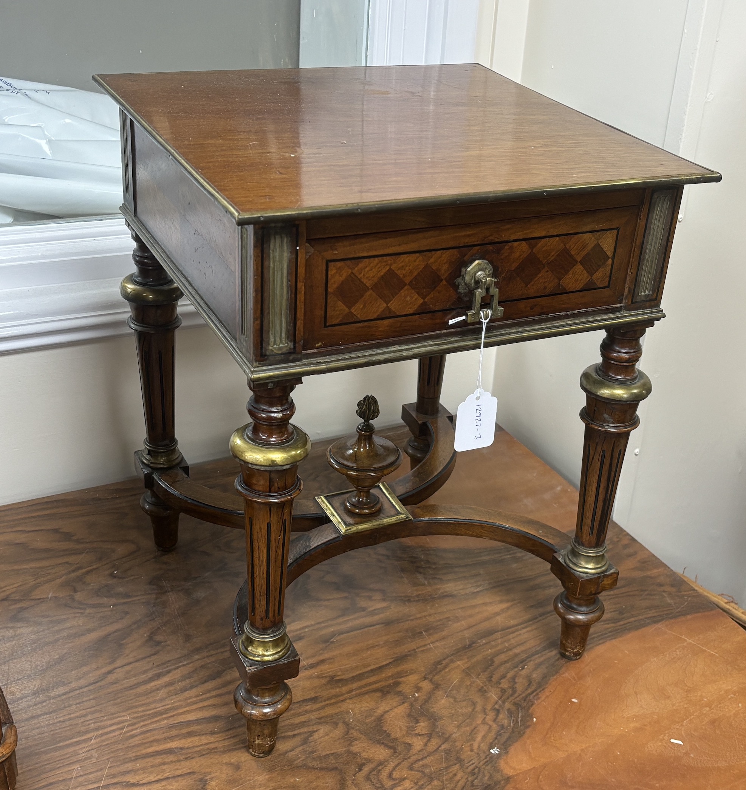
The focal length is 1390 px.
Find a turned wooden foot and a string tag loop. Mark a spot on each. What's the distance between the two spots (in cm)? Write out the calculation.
Turned wooden foot: pixel (262, 714), depth ≈ 117.0 cm
String tag loop: pixel (477, 408), depth ≈ 115.8 cm
Difference in the image plane ≈ 31.5 cm
Depth difference = 117.0 − 115.8 = 1.2 cm
Straight-line distance = √(difference in the image plane² + depth difference²) = √(31.5² + 1.2²) = 31.5 cm
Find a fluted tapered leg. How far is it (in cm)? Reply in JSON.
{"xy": [265, 558], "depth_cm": 112.4}
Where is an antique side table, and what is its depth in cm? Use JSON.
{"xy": [375, 288], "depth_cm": 104.3}
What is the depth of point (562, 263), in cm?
110.5
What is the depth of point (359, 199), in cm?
99.6
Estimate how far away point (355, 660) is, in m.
1.316
